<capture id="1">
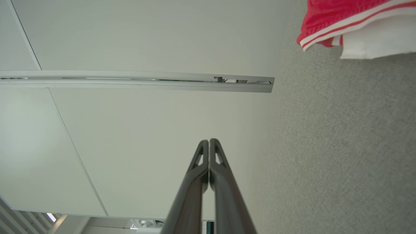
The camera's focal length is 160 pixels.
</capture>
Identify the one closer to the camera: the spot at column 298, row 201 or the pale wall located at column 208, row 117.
The spot at column 298, row 201.
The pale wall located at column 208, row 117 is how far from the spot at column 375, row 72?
~24.4 inches.
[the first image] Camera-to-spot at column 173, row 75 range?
~25.8 inches.
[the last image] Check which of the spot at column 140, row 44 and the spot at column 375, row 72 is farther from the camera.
The spot at column 140, row 44.
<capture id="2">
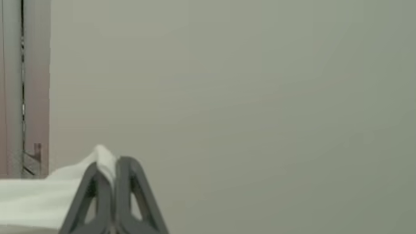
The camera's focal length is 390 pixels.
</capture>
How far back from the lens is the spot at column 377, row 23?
~19.1 inches.
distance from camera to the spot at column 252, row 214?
~20.0 inches.
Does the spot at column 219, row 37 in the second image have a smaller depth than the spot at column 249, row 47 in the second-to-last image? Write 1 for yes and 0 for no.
1
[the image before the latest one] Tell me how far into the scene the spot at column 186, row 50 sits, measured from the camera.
~24.2 inches.
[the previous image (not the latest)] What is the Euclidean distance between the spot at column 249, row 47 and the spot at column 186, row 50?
~9.4 inches.
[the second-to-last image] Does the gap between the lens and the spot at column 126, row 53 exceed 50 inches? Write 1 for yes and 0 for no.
0
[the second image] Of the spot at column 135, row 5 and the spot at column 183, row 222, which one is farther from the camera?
The spot at column 183, row 222.
